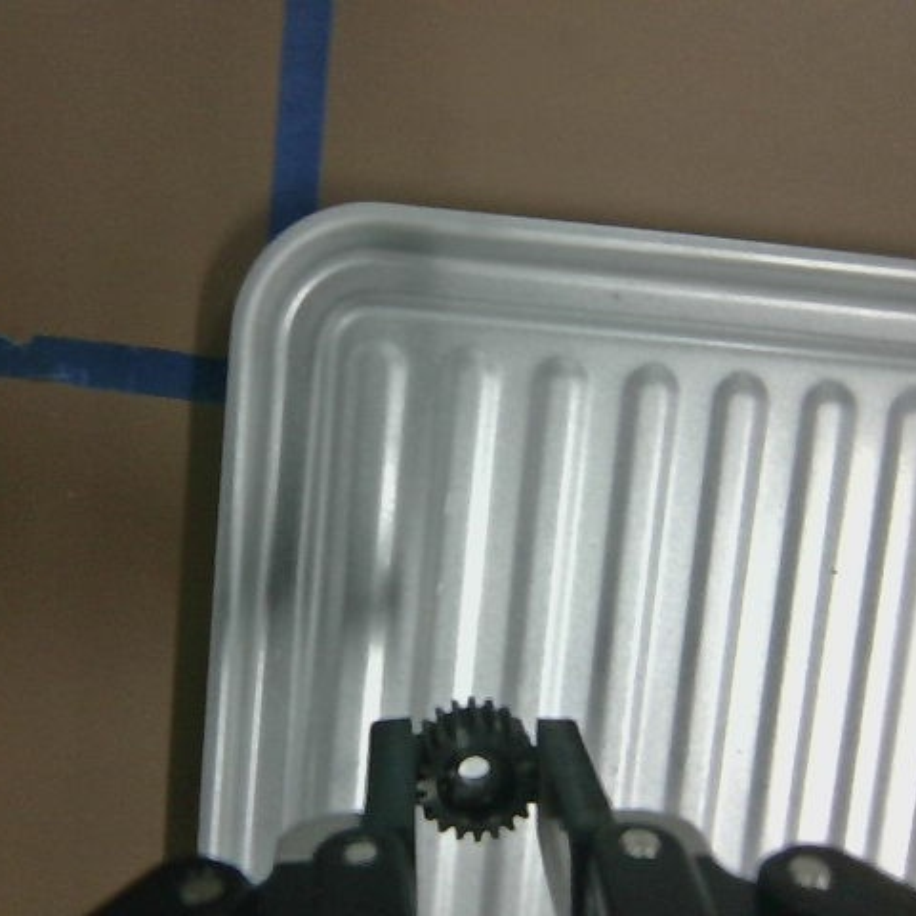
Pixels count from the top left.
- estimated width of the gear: 1.8 centimeters.
